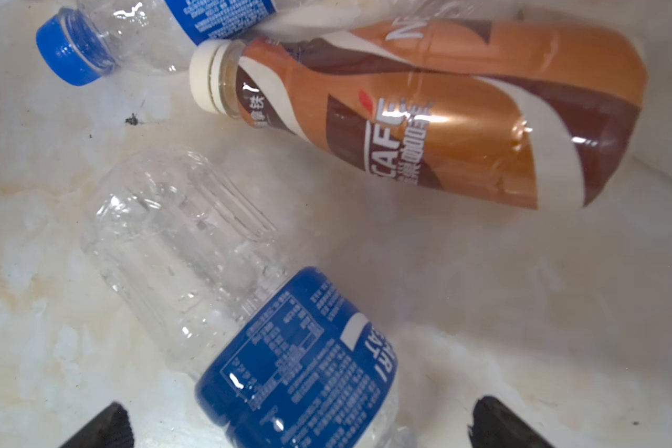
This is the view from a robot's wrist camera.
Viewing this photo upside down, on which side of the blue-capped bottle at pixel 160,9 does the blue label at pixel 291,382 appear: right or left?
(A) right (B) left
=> (B) left
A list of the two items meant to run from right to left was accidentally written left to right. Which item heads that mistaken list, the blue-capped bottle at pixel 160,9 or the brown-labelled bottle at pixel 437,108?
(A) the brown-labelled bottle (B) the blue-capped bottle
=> (B) the blue-capped bottle
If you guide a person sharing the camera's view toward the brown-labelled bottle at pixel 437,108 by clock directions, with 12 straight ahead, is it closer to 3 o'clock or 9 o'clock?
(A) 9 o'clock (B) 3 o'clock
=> (B) 3 o'clock
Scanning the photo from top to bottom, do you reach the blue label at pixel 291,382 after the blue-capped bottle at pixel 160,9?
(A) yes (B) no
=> (A) yes
